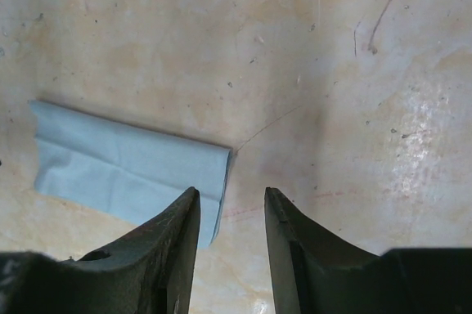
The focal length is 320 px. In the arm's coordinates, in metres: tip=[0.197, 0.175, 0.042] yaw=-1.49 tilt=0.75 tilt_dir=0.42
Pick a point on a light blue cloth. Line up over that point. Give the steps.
Light blue cloth: pixel (124, 171)
Where the gripper would land: (252, 176)
Error right in the image ≈ -0.084 m
Error up in the image ≈ -0.003 m
Image right, in the arm's axes = (cos(yaw), sin(yaw)) = (cos(-1.49), sin(-1.49)) = (0.081, -0.997)
Image up, in the arm's axes = (-sin(yaw), cos(yaw)) = (0.997, 0.081)
Move = error right × image right + error up × image up = -0.084 × (0.081, -0.997) + (-0.003) × (0.997, 0.081) = (-0.010, 0.084) m
New position = tip + move = (0.197, 0.175) + (-0.010, 0.084) = (0.187, 0.259) m
Length of the move = √((-0.010)² + 0.084²) = 0.085 m
Lined up before the move (within 0.02 m)? 0.085 ≥ 0.02, so no
